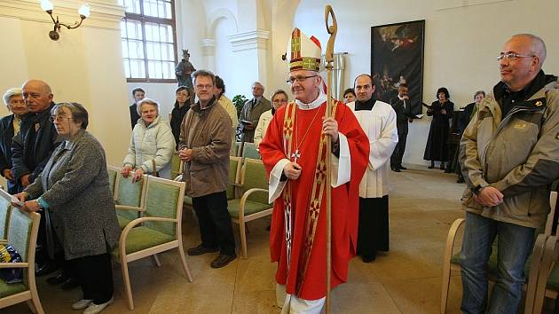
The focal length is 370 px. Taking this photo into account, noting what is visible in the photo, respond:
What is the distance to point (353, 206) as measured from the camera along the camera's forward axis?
231cm

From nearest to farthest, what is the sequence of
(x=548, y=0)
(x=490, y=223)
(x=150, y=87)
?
(x=490, y=223) → (x=548, y=0) → (x=150, y=87)

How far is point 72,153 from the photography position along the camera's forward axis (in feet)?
7.67

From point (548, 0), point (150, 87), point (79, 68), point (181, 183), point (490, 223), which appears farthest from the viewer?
point (150, 87)

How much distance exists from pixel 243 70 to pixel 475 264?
6.18 meters

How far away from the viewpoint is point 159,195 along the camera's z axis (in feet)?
9.48

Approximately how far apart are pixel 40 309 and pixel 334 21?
2.32 meters

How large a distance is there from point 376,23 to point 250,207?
615 cm

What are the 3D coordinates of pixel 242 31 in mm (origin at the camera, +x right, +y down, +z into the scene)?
(-712, -2427, 7234)

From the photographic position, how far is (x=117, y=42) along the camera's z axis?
15.9 ft

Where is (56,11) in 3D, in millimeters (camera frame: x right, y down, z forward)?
(-2548, -1657, 4273)

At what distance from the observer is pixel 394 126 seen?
3.04 m

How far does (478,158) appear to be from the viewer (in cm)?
205

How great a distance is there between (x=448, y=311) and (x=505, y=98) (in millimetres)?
1403

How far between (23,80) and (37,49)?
39 cm

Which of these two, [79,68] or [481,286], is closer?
[481,286]

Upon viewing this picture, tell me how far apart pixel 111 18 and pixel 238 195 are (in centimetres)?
288

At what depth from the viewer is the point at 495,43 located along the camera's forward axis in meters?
6.70

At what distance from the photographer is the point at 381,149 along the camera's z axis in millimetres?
2982

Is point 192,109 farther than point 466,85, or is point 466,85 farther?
point 466,85

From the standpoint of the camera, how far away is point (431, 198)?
5312 mm

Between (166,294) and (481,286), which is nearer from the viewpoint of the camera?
(481,286)

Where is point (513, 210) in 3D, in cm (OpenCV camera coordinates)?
(118, 27, 189)
